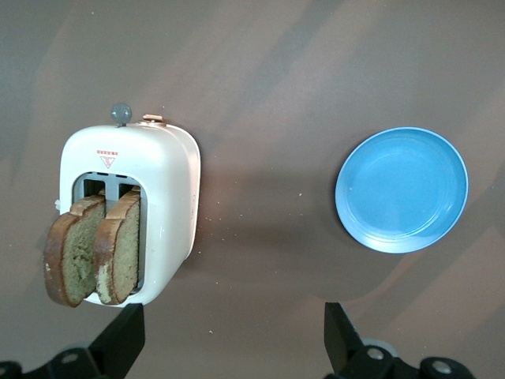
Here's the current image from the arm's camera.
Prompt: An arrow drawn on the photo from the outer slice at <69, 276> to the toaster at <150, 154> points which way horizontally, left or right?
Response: right

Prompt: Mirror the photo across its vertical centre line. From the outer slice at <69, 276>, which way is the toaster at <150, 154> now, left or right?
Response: left

